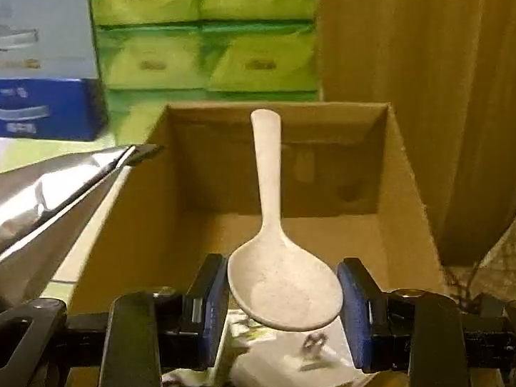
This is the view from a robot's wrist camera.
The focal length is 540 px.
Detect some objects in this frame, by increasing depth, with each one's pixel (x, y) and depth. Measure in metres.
- green tissue pack: [237, 57], 0.597 m
- green tissue pack: [169, 57], 0.605 m

